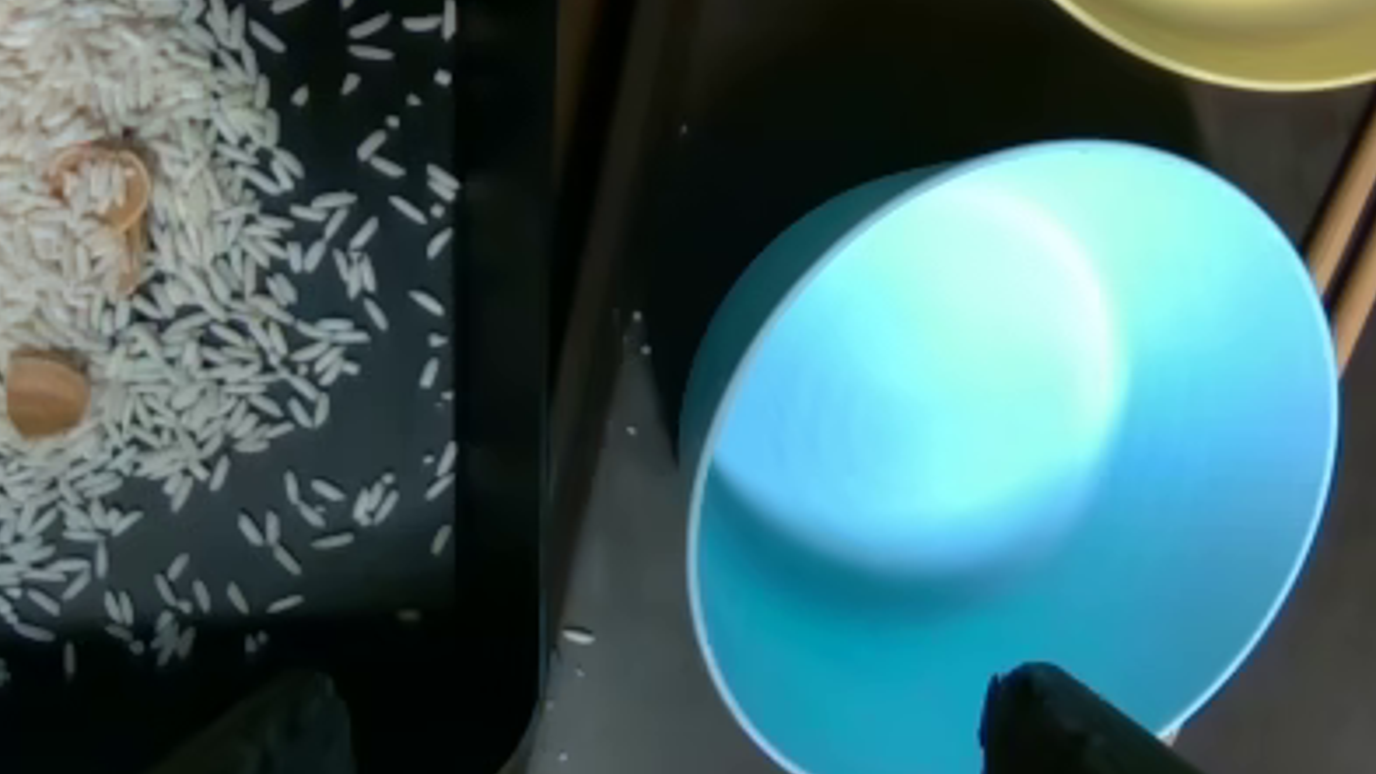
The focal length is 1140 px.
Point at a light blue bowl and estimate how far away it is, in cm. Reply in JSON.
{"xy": [1013, 394], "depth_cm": 23.3}
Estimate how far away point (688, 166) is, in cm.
20.4
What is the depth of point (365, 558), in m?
0.209
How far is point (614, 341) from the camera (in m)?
0.209
